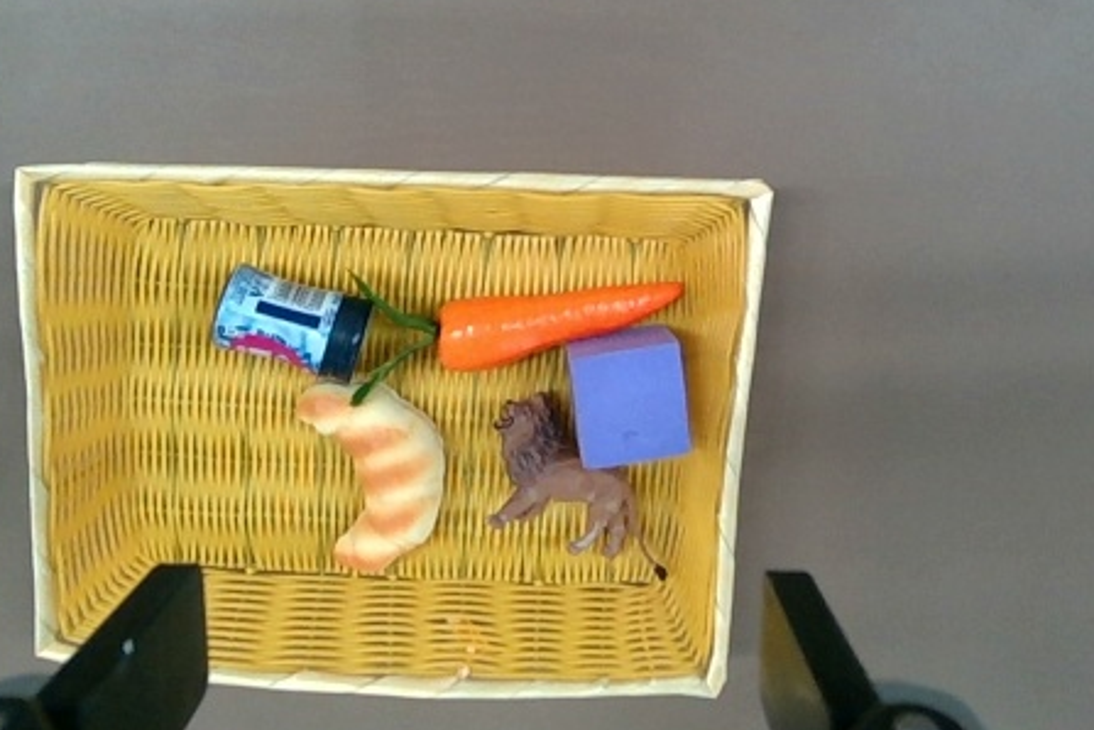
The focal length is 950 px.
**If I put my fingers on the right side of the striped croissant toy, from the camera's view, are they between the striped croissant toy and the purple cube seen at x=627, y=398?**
yes

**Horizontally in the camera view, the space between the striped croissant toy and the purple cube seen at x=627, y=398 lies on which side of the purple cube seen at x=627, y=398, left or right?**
left

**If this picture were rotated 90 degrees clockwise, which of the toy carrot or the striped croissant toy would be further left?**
the striped croissant toy

